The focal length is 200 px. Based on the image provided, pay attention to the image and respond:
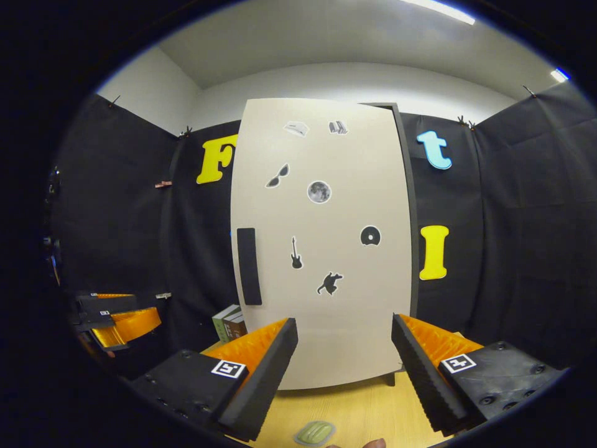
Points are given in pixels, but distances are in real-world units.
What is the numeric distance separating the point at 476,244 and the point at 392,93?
125.5 centimetres

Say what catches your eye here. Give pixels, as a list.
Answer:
- door handle [249,266]

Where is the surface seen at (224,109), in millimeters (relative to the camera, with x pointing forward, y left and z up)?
(871, 437, 689)

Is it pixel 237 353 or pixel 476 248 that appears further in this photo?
pixel 476 248

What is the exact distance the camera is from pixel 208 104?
2.854 ft

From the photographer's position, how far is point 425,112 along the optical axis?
946 mm

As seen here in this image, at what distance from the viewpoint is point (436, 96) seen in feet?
3.057

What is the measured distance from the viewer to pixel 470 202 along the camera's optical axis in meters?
0.851

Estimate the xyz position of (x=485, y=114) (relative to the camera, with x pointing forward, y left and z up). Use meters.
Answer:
(0.840, -1.463, 1.093)

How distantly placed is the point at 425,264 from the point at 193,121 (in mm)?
1560

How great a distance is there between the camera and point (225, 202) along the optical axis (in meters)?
0.829

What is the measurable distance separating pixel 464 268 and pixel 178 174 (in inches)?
65.05

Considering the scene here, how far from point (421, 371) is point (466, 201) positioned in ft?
4.059

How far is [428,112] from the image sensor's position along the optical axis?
3.094ft

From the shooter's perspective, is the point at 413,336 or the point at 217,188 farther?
the point at 217,188

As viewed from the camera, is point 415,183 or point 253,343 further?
point 415,183

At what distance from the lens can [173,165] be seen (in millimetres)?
817

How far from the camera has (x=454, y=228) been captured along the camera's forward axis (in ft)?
2.846
